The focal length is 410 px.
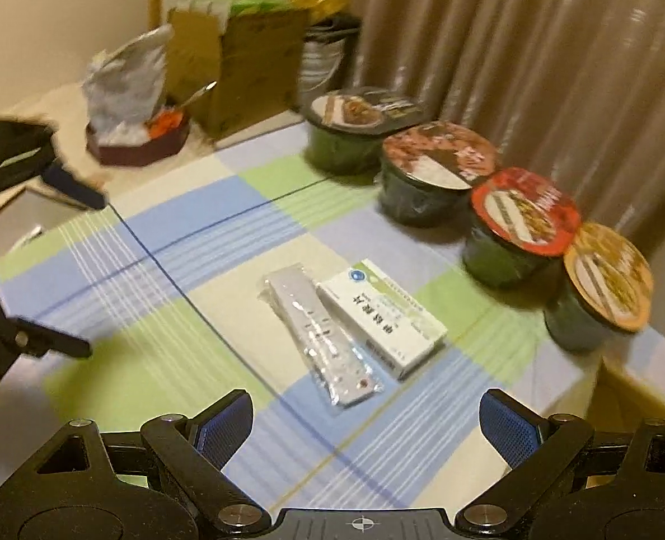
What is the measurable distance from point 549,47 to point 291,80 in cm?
84.3

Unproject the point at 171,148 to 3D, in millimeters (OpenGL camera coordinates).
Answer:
(-425, 324, -1015)

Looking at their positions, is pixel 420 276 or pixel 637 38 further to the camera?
pixel 637 38

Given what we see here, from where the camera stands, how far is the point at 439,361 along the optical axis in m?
0.393

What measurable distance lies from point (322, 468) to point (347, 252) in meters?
0.251

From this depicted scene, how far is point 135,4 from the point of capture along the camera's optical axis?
1223 mm

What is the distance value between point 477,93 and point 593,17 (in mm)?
496

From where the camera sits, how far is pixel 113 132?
95.5 cm

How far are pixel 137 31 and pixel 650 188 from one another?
1.902 metres

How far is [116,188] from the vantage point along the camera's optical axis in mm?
893

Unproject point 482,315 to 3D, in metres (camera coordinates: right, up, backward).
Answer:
(0.168, -0.050, -0.446)

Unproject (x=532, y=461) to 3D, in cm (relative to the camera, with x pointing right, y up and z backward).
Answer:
(3.7, -3.5, -6.5)

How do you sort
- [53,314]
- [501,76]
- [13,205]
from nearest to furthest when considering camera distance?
1. [53,314]
2. [13,205]
3. [501,76]

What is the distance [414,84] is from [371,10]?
0.340 m

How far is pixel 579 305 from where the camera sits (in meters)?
0.379

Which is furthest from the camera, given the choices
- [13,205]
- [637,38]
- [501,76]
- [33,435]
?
[501,76]

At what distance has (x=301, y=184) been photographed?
0.551 meters

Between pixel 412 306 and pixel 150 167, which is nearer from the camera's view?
pixel 412 306

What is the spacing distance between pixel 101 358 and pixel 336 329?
8.63 inches

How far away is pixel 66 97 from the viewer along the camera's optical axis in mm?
1193

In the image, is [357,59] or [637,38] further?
[357,59]

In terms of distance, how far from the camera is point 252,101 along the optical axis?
1195 mm

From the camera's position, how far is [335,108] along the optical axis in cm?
54.6
